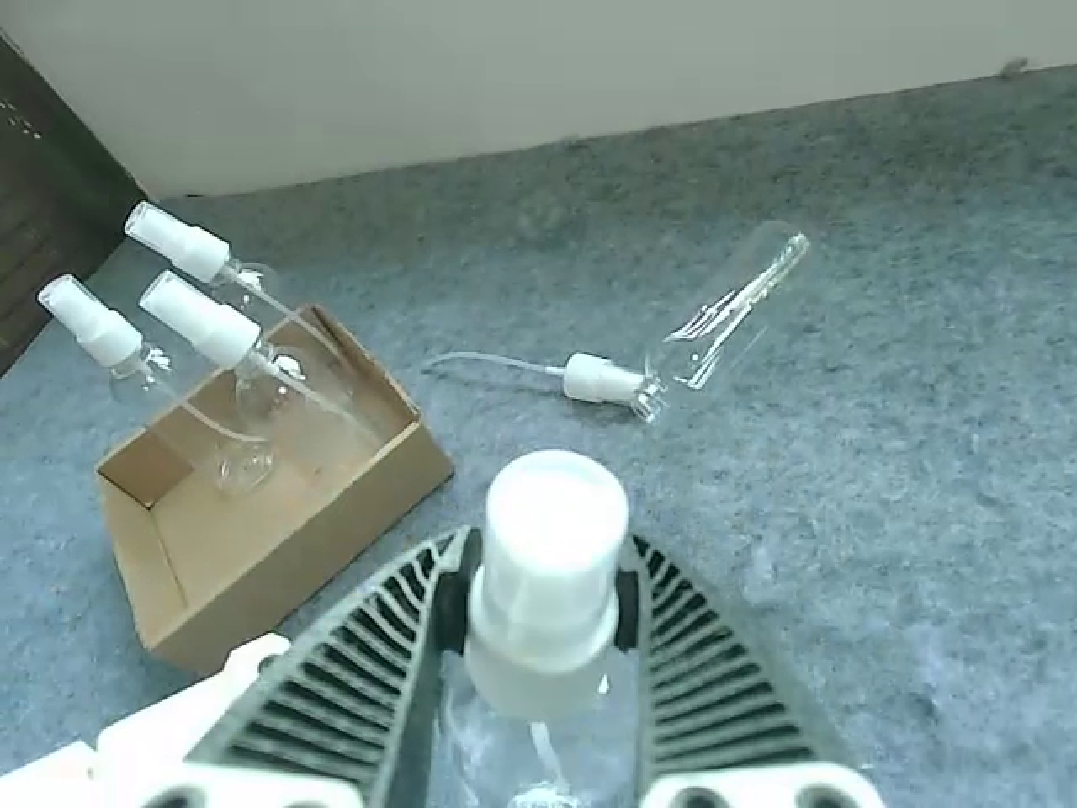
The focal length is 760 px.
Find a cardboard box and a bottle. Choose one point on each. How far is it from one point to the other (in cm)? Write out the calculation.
Cardboard box: at (253, 571), depth ≈ 33.3 cm
Bottle: at (238, 462), depth ≈ 43.9 cm
Offset across the image ≈ 6.5 cm
Depth offset = 43.9 − 33.3 = 10.6 cm
Straight-line distance = √(offset across the image² + depth offset²) = √(6.5² + 10.6²) = 12.4 cm
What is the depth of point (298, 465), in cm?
42.4
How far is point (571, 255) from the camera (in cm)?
45.2
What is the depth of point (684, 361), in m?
0.370
